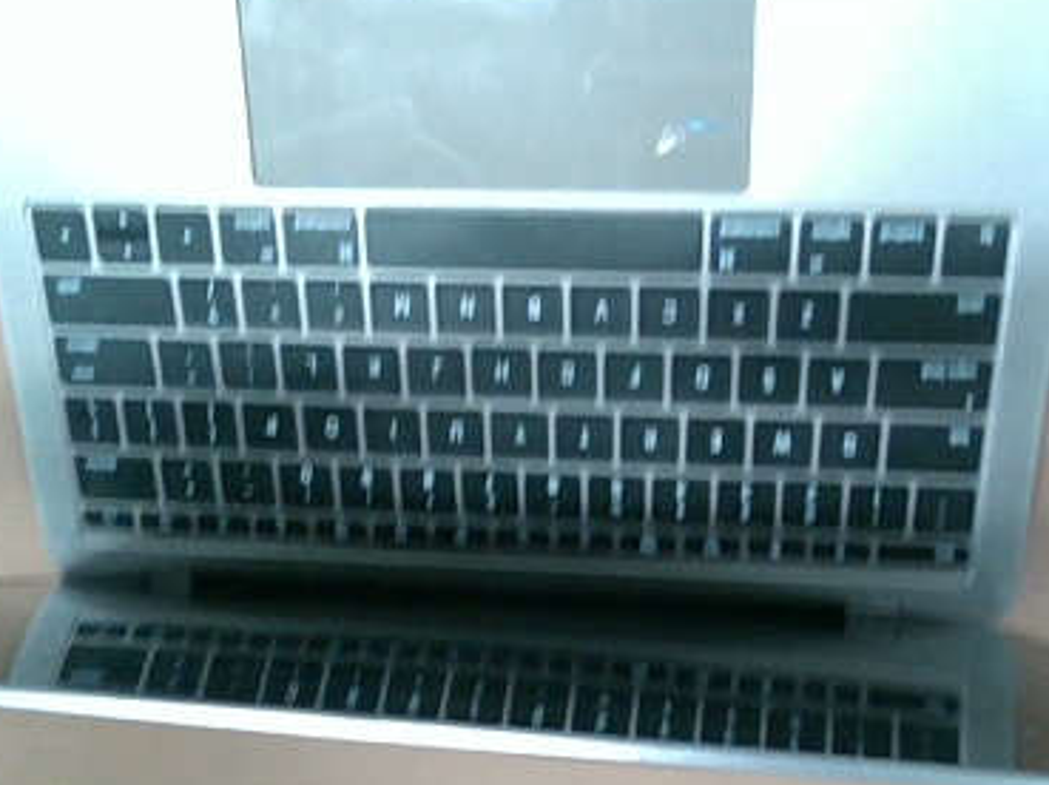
- estimated width of the keyboard at pixel (615, 382) (inches): 3.9
- the keyboard at pixel (615, 382) observed depth (inches): 12.2
- length of the keyboard at pixel (615, 382) (inches): 10.7
- camera range to the laptop at pixel (527, 231) (inches): 11.7
